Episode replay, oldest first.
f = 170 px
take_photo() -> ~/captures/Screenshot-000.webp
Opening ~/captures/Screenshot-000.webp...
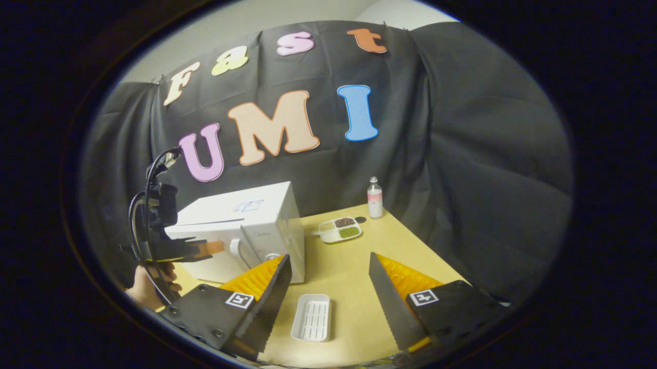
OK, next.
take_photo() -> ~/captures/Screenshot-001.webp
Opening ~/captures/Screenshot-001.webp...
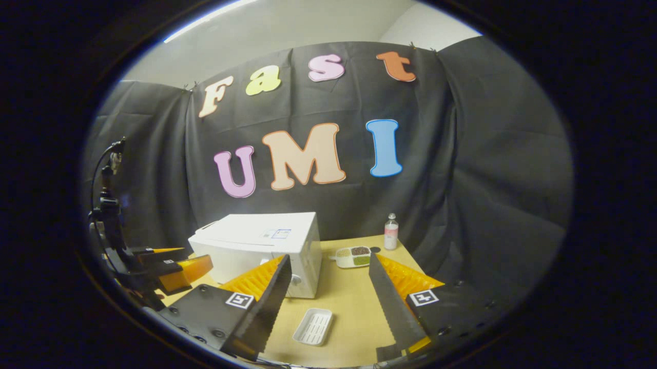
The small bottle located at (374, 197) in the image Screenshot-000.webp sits 62.9 centimeters from the camera.
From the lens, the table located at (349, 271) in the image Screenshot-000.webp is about 40.5 centimeters away.
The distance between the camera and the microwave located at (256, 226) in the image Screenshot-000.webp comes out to 29.5 centimeters.
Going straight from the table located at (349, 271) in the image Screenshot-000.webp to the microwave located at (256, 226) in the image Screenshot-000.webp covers 29.1 centimeters.
